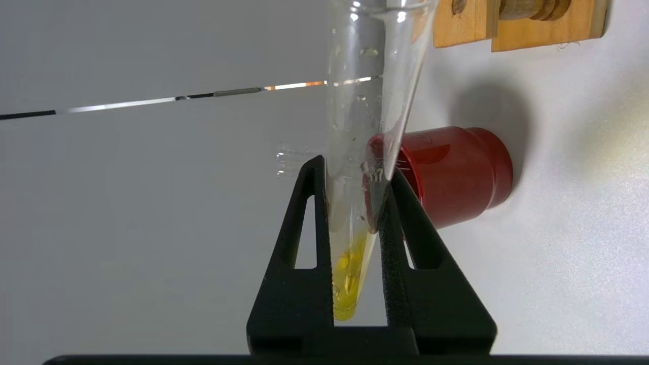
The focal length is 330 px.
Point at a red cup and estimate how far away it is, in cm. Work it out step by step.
Location: (454, 161)
Edges: (435, 129), (482, 212)
Span in pixels = √((482 − 435)² + (212 − 129)²) = 95 px
Actual span ≈ 7.2 cm
Distance from the camera = focal length × actual span ÷ span in pixels = 330 × 7.2 ÷ 95 = 25.0 cm
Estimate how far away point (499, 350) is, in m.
0.306
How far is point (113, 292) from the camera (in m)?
0.340
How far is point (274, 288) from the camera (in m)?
0.077
